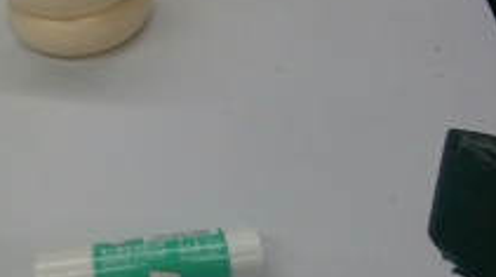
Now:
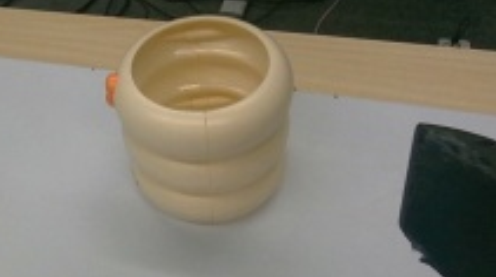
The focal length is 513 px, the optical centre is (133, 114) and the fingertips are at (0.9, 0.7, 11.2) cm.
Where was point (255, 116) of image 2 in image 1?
out of view
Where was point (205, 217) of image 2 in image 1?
[73, 47]
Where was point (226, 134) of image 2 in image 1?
out of view
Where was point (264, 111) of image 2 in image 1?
out of view
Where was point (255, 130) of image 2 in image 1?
out of view
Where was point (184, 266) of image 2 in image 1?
[53, 91]
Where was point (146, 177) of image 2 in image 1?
[16, 11]
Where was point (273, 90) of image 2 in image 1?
out of view
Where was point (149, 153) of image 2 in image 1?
out of view
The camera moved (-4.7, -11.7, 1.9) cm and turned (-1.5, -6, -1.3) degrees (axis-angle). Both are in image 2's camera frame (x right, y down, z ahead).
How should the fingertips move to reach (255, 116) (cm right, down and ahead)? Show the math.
In image 1: out of view, so can't triangulate
Depth by eye ≈ 26.4 cm
Right of the camera = (x - centre x) · depth / focal length = (255 - 133) · 26.4 / 513 = 6.3 cm
Down from the camera = (y - centre y) · depth / focal length = (116 - 114) · 26.4 / 513 = 0.1 cm
Offset = (right, down, depth) - fingertips = (6.3, 0.1, 26.4) - (0.9, 0.7, 11.2) = (5.4, -0.6, 15.2) cm
If I closed now, would that point be between the fingertips? no
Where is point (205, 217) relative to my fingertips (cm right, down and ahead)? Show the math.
In image 1: (73, 47)
Lens distortion: small
Without the rotation = (73, 47) rotated by (1.5, 6, 1.3) degrees = (129, 33)
Shift in y = 33 - 217 = -184 px
Pixels from centre = 33 - 114 = -81 px
Depth = (focal length · move down - pixels from centre · move ahead) / shift = (513 · (-11.7) - (-81) · 1.9) / (-184) = (-6002.1 - (-153.9)) / (-184) = -5848.2 / (-184) = 31.8 cm
Right of the camera = (x - centre x) · depth / focal length = (205 - 133) · 31.8 / 513 = 4.5 cm
Down from the camera = (y - centre y) · depth / focal length = (217 - 114) · 31.8 / 513 = 6.4 cm
Offset = (right, down, depth) - fingertips = (4.5, 6.4, 31.8) - (0.9, 0.7, 11.2) = (3.6, 5.7, 20.6) cm
If I closed now, would that point be between the fingertips? no
